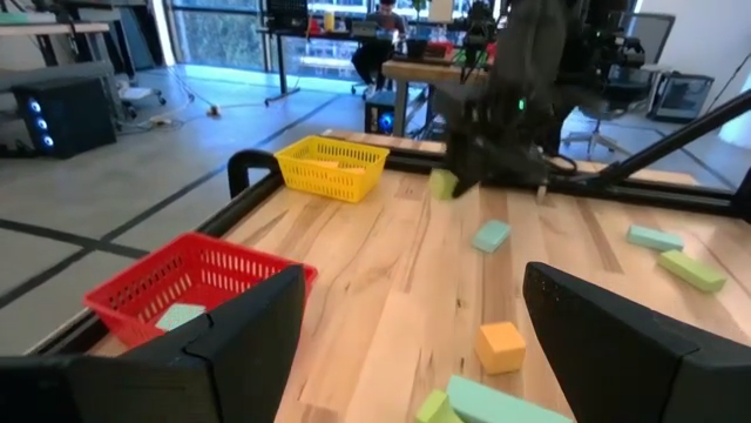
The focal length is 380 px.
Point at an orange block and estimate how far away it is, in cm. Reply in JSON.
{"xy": [499, 344], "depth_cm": 31.2}
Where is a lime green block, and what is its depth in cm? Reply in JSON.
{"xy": [692, 270], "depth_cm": 44.0}
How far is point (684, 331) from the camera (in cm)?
6.5
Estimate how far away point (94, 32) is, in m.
2.963
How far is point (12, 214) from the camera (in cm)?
200.5
